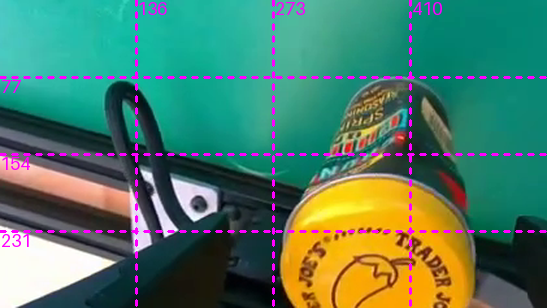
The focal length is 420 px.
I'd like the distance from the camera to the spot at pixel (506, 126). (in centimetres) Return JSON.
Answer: {"result_cm": 18.1}
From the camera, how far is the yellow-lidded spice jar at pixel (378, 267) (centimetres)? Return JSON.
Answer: {"result_cm": 10.0}
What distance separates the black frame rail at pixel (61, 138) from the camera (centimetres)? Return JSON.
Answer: {"result_cm": 25.1}
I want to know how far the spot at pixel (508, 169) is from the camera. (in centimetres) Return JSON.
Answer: {"result_cm": 18.9}
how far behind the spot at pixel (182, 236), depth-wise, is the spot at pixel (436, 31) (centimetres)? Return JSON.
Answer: {"result_cm": 8.4}
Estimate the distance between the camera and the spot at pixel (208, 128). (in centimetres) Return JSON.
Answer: {"result_cm": 23.1}
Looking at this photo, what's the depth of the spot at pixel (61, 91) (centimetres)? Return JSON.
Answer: {"result_cm": 25.2}
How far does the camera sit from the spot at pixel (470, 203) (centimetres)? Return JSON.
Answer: {"result_cm": 20.2}
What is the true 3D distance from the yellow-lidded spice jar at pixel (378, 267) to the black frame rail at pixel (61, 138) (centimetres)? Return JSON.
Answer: {"result_cm": 21.2}
